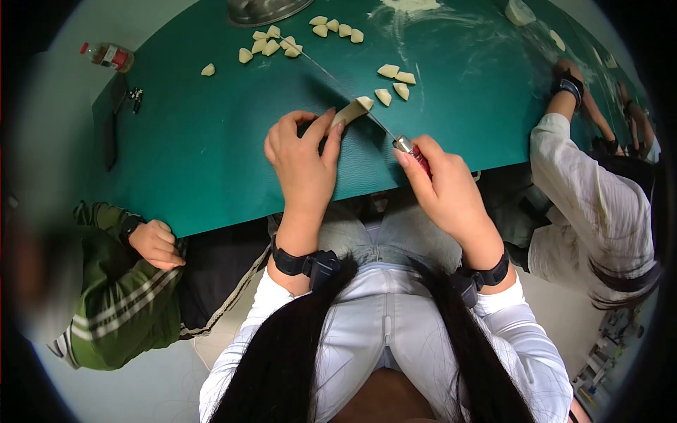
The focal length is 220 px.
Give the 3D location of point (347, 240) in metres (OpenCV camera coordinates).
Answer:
(0.020, 0.060, 0.453)

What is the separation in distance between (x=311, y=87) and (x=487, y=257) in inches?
12.84

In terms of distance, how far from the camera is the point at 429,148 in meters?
0.21

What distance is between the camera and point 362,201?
2.082 ft

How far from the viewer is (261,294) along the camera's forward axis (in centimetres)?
32.9

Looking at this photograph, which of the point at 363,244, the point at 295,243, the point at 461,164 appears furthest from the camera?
the point at 363,244

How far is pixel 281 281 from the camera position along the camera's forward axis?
305 mm

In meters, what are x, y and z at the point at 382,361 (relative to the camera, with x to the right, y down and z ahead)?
(0.043, 0.142, 0.168)

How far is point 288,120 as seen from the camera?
0.803ft

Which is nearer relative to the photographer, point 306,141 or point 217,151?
point 306,141

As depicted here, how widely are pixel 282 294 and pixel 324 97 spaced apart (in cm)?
29.7

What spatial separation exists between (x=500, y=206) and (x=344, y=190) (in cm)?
45.4

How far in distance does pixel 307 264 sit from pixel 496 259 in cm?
25.3

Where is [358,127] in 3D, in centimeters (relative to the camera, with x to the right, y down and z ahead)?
(3.1, -12.1, 29.5)

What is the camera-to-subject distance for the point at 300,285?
0.31 m

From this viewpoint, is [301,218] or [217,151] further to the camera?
[217,151]

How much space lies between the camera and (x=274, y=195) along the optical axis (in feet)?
1.04

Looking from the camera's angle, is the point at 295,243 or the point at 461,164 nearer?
the point at 461,164

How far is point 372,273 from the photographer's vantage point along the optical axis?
1.160 feet

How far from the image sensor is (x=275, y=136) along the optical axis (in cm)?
25.5

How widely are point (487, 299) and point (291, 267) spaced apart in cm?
29.0

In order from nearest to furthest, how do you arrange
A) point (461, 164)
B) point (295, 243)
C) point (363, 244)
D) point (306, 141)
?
1. point (461, 164)
2. point (306, 141)
3. point (295, 243)
4. point (363, 244)

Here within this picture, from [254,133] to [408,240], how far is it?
1.164ft
